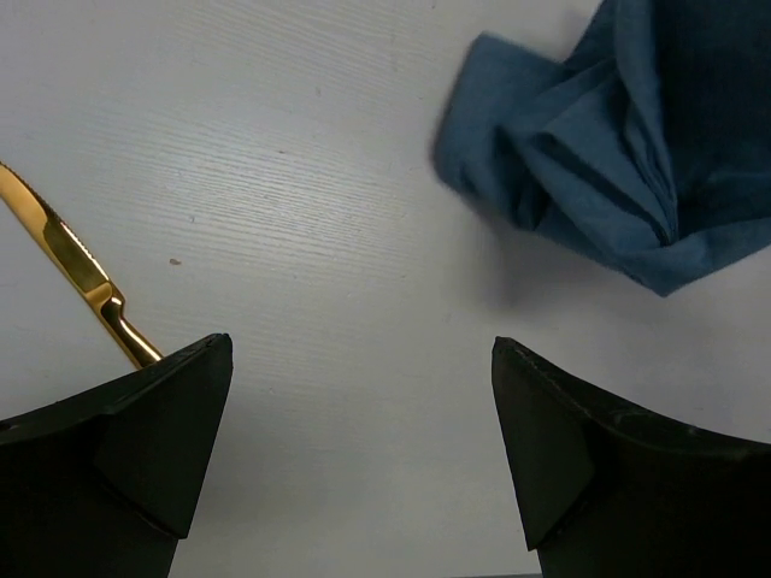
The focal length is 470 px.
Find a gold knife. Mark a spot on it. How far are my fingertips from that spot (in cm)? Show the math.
Where the fingertips would meet: pixel (359, 346), depth ~ 14.9 cm
Gold knife: pixel (52, 234), depth ~ 27.5 cm
Forward = object depth - fingertip depth = 27.5 - 14.9 = 12.6 cm
Right of the fingertips ~ -18.5 cm
Down from the fingertips ~ -5.2 cm
Distance = sqrt(forward**2 + right**2 + down**2) = sqrt(12.6**2 + (-18.5)**2 + (-5.2)**2) = 23.0 cm
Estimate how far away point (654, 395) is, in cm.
44.4
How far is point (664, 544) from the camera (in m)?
0.064
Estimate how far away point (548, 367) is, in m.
0.111
